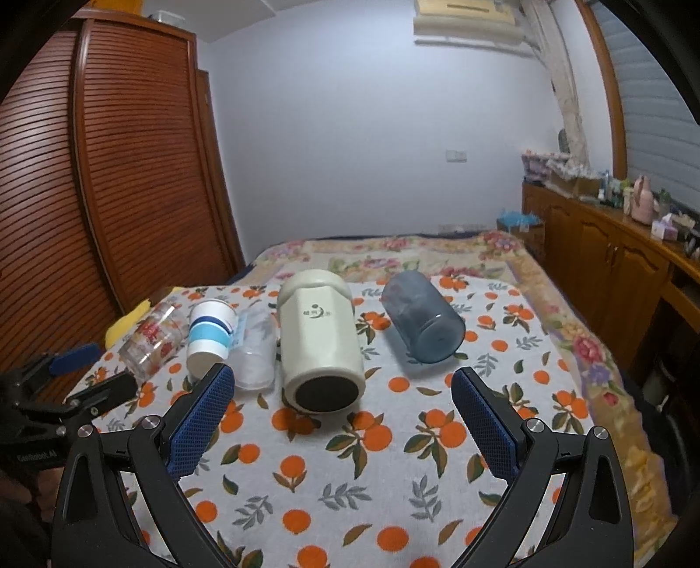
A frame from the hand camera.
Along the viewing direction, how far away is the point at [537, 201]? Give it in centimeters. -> Approx. 153.1 centimeters.
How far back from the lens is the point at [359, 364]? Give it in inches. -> Approx. 8.5 inches.
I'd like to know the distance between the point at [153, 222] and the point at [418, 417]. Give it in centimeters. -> Approx. 110.1 centimeters.
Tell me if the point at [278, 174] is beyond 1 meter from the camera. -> Yes.
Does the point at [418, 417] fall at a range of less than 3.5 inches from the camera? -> No.
